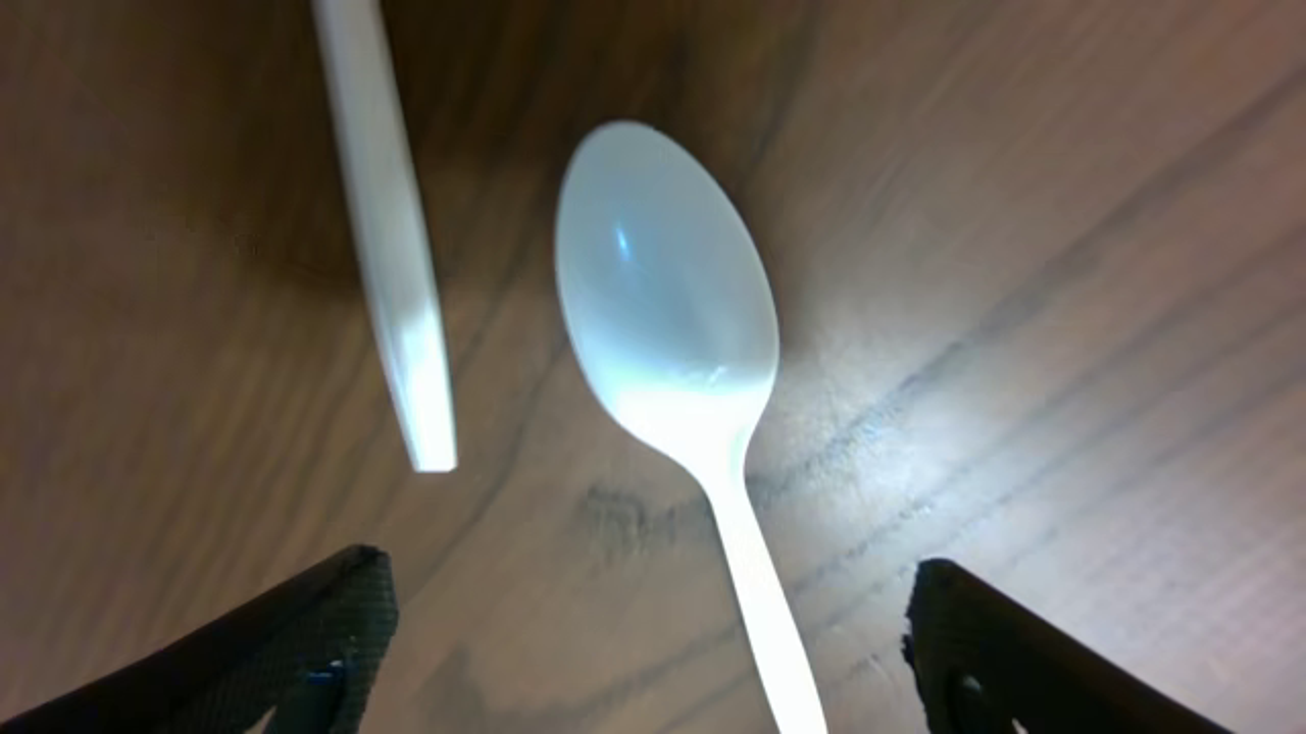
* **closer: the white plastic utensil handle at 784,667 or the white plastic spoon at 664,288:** the white plastic spoon
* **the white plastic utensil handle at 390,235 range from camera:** 4.6 in
